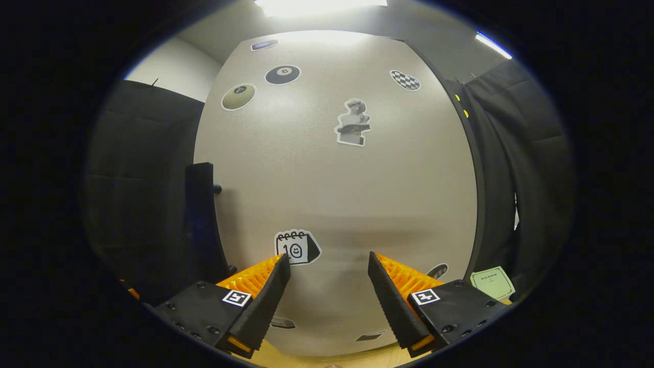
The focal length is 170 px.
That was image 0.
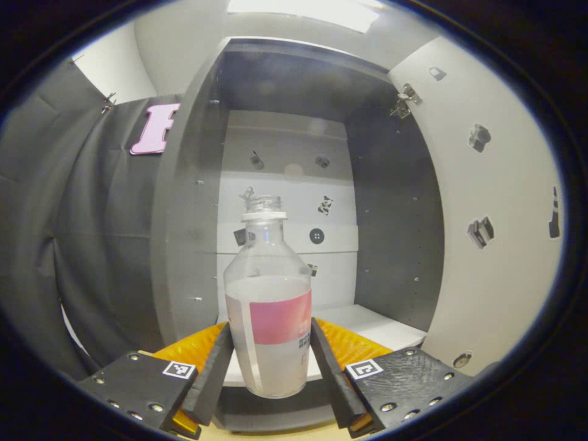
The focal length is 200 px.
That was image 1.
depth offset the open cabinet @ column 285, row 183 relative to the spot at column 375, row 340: 9.2 in
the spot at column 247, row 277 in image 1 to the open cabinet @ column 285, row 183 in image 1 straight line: 16.3 in
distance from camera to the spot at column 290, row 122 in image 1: 21.3 in
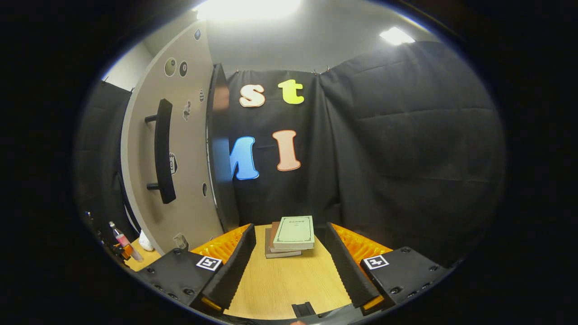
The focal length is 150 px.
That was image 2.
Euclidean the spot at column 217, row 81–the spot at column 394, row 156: 34.2 in
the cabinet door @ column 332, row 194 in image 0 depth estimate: 5.7 in
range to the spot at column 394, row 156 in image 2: 23.4 in
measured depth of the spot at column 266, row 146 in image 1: 19.8 in
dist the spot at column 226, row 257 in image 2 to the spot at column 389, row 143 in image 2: 31.6 in
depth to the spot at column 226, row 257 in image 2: 3.0 in
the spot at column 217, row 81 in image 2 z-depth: 15.1 in
